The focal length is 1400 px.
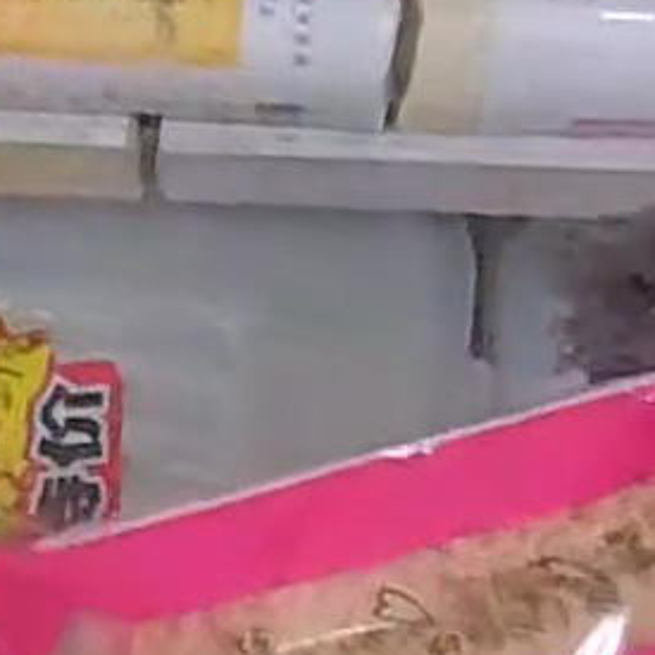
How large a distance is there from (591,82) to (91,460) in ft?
0.812

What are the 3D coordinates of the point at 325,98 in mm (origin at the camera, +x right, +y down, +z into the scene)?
(-1, -78, 483)

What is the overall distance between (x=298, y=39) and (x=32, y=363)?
19.7 cm

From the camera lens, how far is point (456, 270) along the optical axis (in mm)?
606

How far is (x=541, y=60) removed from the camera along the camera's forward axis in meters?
0.493

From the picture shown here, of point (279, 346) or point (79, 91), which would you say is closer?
point (79, 91)

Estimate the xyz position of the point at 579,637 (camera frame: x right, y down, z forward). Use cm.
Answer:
(6.2, 7.6, 35.0)

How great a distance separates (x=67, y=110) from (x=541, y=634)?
255 mm

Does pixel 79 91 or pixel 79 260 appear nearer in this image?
pixel 79 91

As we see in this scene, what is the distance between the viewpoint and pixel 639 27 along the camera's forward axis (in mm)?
486

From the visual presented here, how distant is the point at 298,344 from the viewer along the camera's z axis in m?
0.610

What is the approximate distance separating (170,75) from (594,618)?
23.7 centimetres

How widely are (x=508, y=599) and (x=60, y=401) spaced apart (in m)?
0.277

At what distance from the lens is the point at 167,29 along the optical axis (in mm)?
472

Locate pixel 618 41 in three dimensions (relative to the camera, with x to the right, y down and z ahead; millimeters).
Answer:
(97, -96, 489)

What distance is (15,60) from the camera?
0.483 metres

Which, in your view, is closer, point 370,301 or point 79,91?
point 79,91

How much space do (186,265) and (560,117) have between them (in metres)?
0.207

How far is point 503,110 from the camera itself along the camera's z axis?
501 millimetres

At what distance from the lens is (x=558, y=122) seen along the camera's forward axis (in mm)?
503

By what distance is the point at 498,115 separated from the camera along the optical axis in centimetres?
50.2
